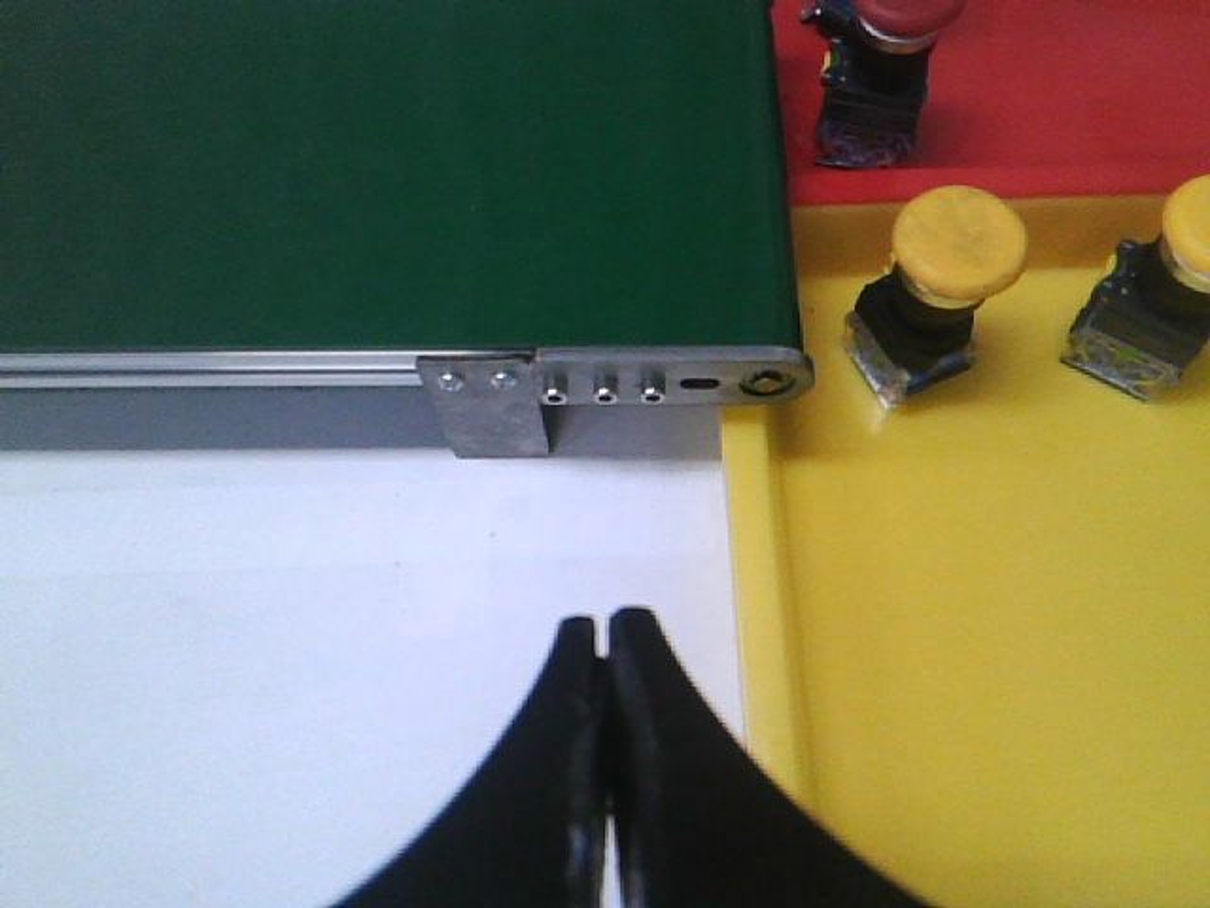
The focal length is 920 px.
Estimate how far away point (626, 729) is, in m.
0.088
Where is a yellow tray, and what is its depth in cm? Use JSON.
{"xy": [972, 566], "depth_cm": 30.8}
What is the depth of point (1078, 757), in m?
0.281
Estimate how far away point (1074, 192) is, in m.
0.334
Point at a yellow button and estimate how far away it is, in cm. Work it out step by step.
Pixel: (959, 241)
Edges: (903, 271), (1015, 215)
Apparent span = sqrt((1015 - 903)^2 + (271 - 215)^2) = 125 px
Physical span: about 3.8 cm
Distance = focal length * physical span / apparent span = 920 * 3.8 / 125 = 28.0 cm
